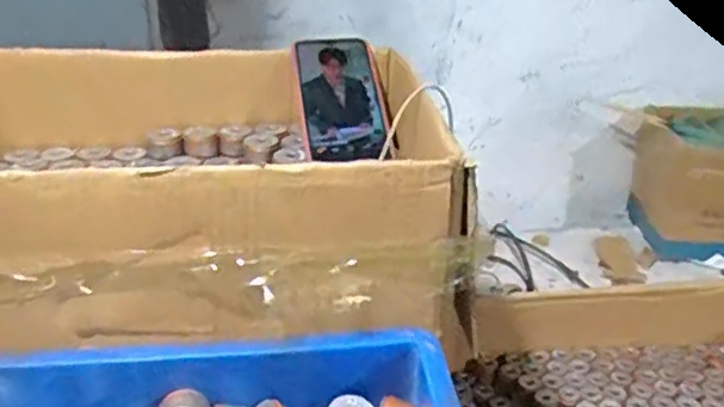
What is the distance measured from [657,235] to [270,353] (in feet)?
3.243

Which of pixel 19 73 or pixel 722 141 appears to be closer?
pixel 19 73

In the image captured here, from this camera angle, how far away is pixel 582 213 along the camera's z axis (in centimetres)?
138.9

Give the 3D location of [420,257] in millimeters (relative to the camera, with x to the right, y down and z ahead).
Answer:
(39, 36, 475)

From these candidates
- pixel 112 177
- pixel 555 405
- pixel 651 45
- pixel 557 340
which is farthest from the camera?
pixel 651 45

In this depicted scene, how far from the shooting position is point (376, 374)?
502 millimetres

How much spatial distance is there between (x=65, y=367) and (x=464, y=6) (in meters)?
0.915

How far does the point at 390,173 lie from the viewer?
1.492ft

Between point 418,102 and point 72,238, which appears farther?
point 418,102

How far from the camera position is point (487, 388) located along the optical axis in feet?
2.463

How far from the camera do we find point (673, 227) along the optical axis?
4.153ft

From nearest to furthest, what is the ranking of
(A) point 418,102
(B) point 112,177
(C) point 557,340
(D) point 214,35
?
(B) point 112,177 < (A) point 418,102 < (C) point 557,340 < (D) point 214,35

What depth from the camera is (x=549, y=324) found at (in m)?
0.791

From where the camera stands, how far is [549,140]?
4.392 feet

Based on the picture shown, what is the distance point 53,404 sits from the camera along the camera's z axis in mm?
473

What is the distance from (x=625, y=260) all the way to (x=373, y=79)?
725 mm

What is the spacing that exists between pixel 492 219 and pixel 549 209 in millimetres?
113

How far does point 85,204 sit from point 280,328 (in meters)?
0.147

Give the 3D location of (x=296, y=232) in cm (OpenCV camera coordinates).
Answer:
(-4.3, 1.9, 46.0)

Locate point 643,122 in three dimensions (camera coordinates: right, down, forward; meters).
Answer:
(0.496, -0.143, 1.251)

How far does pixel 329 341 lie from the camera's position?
48.0 cm

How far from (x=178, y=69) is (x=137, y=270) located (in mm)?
330

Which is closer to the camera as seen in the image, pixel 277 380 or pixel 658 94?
pixel 277 380
